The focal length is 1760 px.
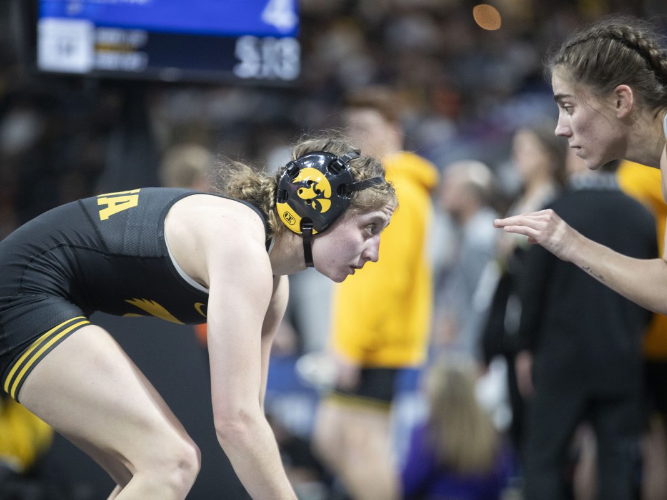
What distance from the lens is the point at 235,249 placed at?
15.9ft

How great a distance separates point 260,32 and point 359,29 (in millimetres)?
12795

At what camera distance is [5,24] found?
78.2ft

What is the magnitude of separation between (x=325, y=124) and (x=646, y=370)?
883 cm

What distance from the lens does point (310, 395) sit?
13.1 meters

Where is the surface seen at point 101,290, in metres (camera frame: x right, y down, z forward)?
(-0.71, 0.13, 5.38)

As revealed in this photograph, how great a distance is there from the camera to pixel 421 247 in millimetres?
9551

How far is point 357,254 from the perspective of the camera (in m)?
5.59

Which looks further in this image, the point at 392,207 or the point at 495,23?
the point at 495,23

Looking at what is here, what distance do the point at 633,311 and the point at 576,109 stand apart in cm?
290

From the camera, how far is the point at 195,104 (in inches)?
818

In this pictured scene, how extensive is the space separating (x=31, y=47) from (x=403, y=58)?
482 inches

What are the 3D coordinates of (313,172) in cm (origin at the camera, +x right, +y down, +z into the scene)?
(-6, -24, 544)

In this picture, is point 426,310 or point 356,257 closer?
point 356,257

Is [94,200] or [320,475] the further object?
[320,475]

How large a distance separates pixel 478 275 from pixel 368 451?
367 cm

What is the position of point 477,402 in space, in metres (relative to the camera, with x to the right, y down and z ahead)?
(0.83, 0.88, 10.17)

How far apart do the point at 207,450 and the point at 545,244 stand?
4.59 meters

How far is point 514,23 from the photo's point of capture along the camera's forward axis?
2146 centimetres

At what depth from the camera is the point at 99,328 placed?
5194 millimetres

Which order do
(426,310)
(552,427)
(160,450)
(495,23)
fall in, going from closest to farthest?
(160,450), (552,427), (426,310), (495,23)

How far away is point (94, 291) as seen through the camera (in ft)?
17.7

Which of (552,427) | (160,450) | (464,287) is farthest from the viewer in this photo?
(464,287)
